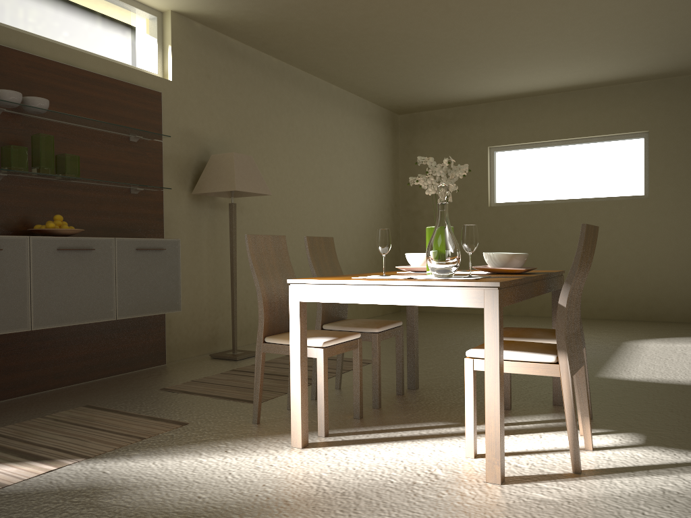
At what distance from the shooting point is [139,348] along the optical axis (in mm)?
4729

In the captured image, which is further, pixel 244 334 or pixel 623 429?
pixel 244 334

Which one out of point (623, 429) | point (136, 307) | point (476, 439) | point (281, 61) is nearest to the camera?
point (476, 439)

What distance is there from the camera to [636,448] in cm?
273

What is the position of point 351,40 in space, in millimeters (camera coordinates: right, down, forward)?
(56, -2147, 5886)

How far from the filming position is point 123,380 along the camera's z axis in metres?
4.36

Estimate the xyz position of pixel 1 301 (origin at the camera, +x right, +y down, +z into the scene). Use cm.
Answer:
(-198, 25, 344)

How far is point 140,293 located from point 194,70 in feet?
7.17

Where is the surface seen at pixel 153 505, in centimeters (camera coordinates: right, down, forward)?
(-70, 90, 218)

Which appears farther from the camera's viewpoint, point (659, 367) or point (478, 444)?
point (659, 367)

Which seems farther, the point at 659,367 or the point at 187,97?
the point at 187,97

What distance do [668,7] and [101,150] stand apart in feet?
15.9

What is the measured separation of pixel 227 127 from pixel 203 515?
4.25m

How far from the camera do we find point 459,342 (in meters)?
5.94

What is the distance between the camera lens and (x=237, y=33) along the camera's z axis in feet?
18.5

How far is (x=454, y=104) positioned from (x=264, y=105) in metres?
3.39

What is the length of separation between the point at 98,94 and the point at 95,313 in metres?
1.65

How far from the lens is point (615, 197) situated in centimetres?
771

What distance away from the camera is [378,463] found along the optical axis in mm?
2588

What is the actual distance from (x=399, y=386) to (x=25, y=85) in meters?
3.13

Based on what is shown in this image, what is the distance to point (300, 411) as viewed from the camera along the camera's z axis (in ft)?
9.14

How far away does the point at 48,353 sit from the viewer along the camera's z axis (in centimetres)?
406

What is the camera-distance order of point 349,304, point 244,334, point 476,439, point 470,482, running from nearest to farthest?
point 470,482 → point 476,439 → point 244,334 → point 349,304
